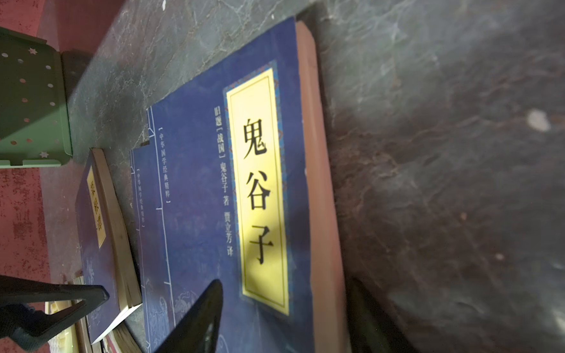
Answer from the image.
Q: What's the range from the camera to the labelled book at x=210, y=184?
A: Around 11.5 centimeters.
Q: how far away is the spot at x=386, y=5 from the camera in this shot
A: Around 8.0 centimeters.
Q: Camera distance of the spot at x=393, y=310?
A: Around 8.7 centimeters.
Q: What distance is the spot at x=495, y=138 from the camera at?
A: Around 6.6 centimeters.
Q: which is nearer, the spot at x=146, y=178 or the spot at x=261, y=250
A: The spot at x=261, y=250.
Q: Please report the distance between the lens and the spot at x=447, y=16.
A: Around 7.0 centimeters.
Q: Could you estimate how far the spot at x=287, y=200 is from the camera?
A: Around 8.3 centimeters.
